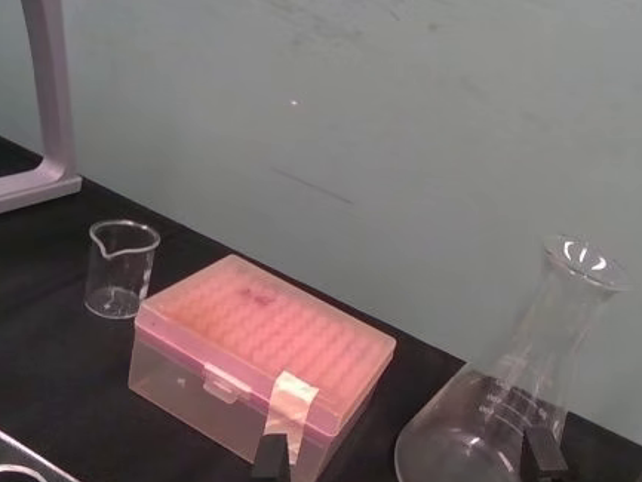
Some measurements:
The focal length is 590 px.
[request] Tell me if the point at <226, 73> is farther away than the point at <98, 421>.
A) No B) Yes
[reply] B) Yes
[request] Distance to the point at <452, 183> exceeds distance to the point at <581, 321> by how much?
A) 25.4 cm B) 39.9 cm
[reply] B) 39.9 cm
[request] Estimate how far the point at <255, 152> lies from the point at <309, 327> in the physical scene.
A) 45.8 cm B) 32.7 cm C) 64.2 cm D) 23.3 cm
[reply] A) 45.8 cm
